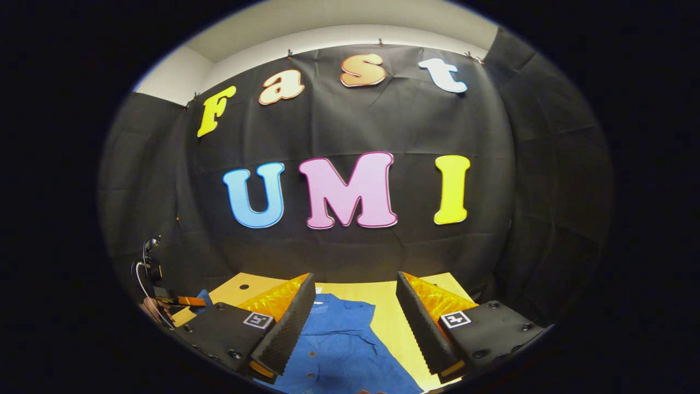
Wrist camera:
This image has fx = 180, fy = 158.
Prompt: I want to know how far the point at (455, 245) is from the point at (283, 245). (Unit: centimeters)
Response: ~75.2 centimetres

Prompt: Let me know the depth of the point at (283, 245). (Unit: centimeters)
Response: ~70.3 centimetres

Prompt: depth of the point at (401, 264)
(Unit: centimeters)
Response: ~67.7 centimetres

Prompt: What's the distance to the point at (291, 149) from the camera position? (Unit: centimeters)
Response: ~61.8 centimetres

Prompt: What depth does the camera see the point at (392, 83) at? (Unit: centimeters)
Response: ~53.4 centimetres

Prompt: Give me the range from the camera to the point at (363, 165). (Unit: centimeters)
Response: ~60.3 centimetres

Prompt: What is the distance between the camera and the point at (455, 245)? (Unit: centimeters)
Response: ~63.6 centimetres

Prompt: At what distance from the camera does the point at (347, 198) appear? (Unit: centimeters)
Response: ~63.1 centimetres

